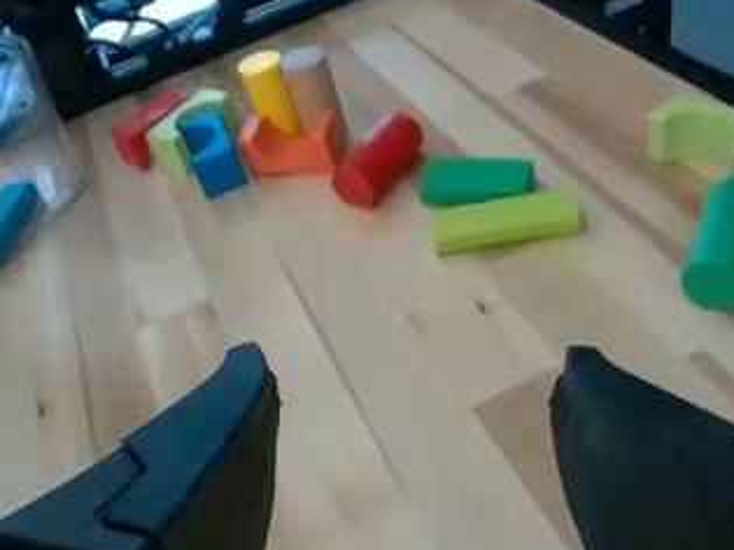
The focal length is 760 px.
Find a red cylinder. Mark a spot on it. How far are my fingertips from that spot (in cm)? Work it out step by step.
Where the fingertips would meet: pixel (412, 389), depth ≈ 11.0 cm
Red cylinder: pixel (385, 157), depth ≈ 44.8 cm
Ahead = object depth - fingertip depth = 44.8 - 11.0 = 33.8 cm
Right of the fingertips ≈ 1.5 cm
Down from the fingertips ≈ -7.8 cm
Straight-line distance = √(ahead² + right² + down²) = √(33.8² + 1.5² + (-7.8)²) = 34.7 cm
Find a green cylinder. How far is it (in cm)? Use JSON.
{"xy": [725, 257], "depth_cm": 32.1}
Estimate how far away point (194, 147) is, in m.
0.524
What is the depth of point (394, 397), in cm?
34.4
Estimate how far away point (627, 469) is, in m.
0.082
